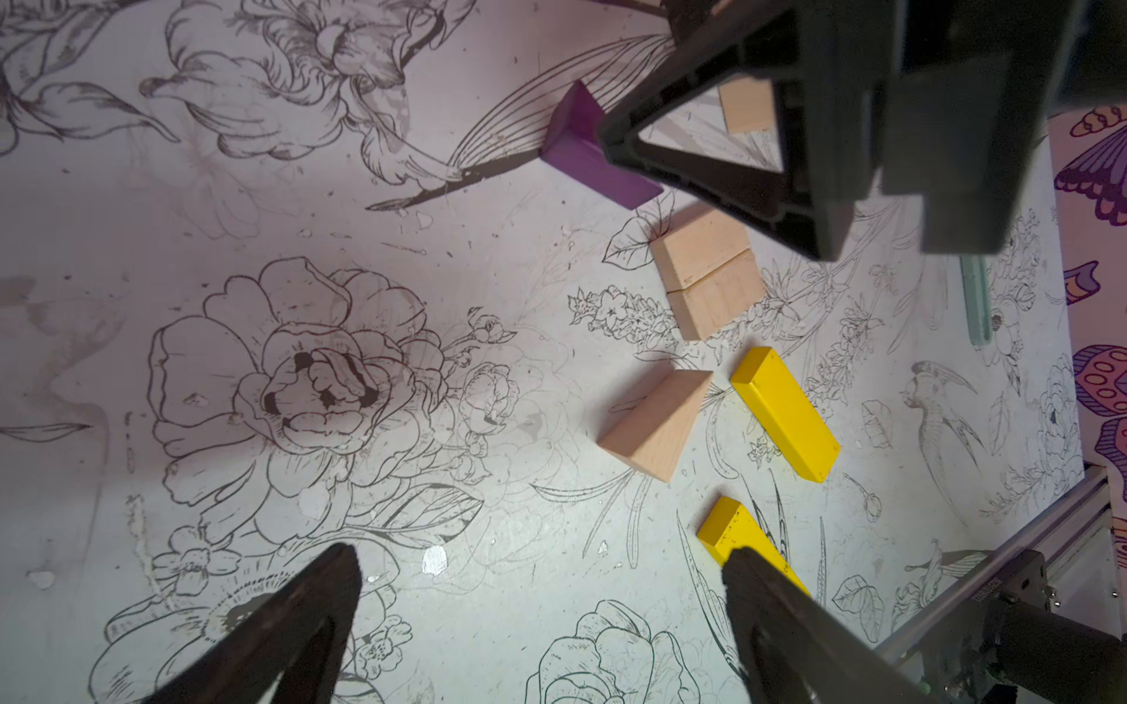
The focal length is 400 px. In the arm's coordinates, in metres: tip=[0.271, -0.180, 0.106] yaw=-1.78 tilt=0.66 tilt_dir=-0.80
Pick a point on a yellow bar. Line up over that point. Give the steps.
Yellow bar: at (765, 385)
Where the gripper would land: (462, 473)
Gap right in the picture ≈ 0.179 m
Gap up in the picture ≈ 0.037 m
Picture right, in the arm's axes = (cos(yaw), sin(yaw)) = (cos(-1.78), sin(-1.78)) = (-0.208, -0.978)
Picture up, in the arm's axes = (-sin(yaw), cos(yaw)) = (0.978, -0.208)
Move = gap right × picture right + gap up × picture up = 0.179 × (-0.208, -0.978) + 0.037 × (0.978, -0.208) = (-0.001, -0.183) m
Goal = tip + move = (0.271, -0.180) + (-0.001, -0.183) = (0.270, -0.363) m
Distance to move = √((-0.001)² + (-0.183)²) = 0.183 m
Lined up to begin with (within 0.02 m)? 0.183 ≥ 0.02, so no
